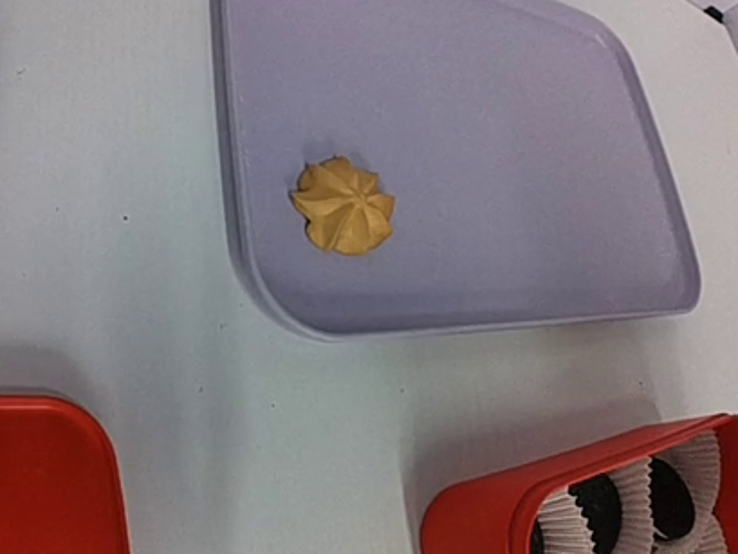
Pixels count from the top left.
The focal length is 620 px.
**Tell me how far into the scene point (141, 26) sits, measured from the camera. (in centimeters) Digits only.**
23.5

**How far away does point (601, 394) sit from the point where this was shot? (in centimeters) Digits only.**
30.6

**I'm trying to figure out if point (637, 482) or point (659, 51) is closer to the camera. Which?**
point (637, 482)

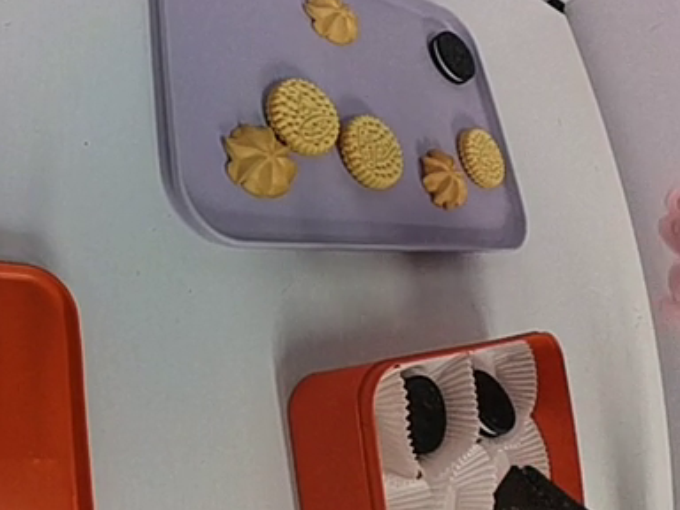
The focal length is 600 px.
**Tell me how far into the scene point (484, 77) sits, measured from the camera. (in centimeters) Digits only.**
50.8

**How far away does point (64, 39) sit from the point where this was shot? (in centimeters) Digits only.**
26.6

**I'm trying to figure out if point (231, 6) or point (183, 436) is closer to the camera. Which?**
point (183, 436)

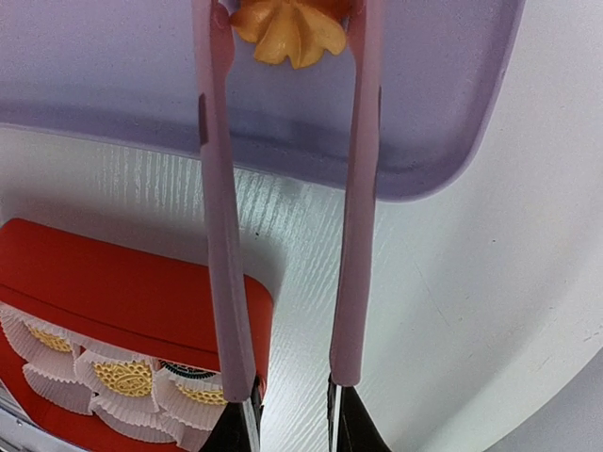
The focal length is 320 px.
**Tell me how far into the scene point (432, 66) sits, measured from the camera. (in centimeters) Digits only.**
10.9

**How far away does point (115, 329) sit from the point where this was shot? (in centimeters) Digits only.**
11.2

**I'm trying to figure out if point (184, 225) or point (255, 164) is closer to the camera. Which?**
point (255, 164)

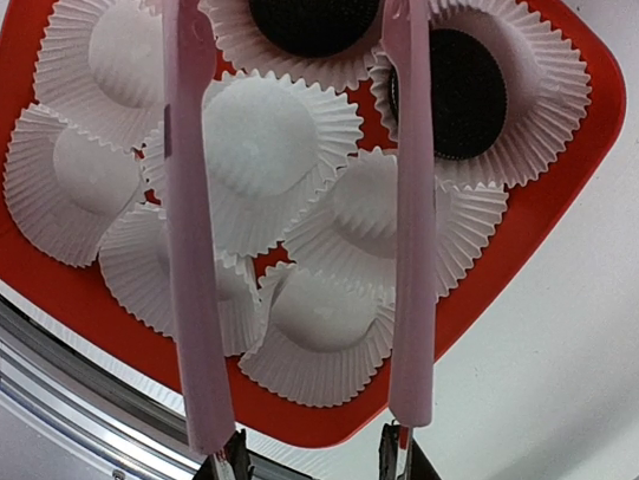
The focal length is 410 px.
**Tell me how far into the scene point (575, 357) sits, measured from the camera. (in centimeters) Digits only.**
19.9

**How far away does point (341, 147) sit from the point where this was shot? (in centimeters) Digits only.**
13.4

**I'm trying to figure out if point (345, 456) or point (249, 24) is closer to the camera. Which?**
point (249, 24)

